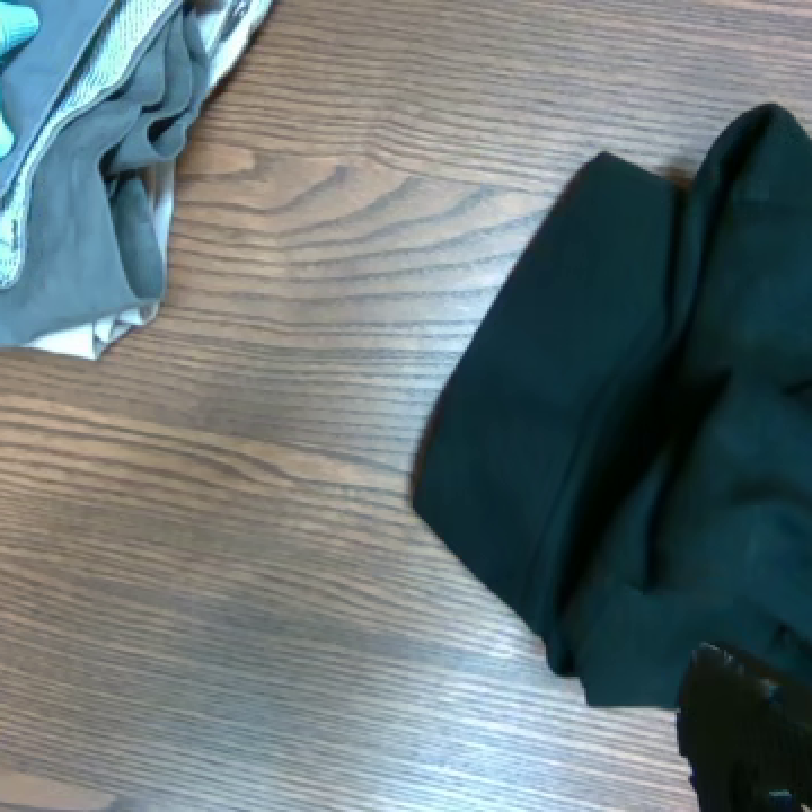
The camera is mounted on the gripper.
How much does the wrist need to advance for the fingertips to be even with the shirt at (788, 452)?
14.1 centimeters
How far do the fingertips need to slide left or right to match up with the shirt at (788, 452)?
right by 15.0 centimeters
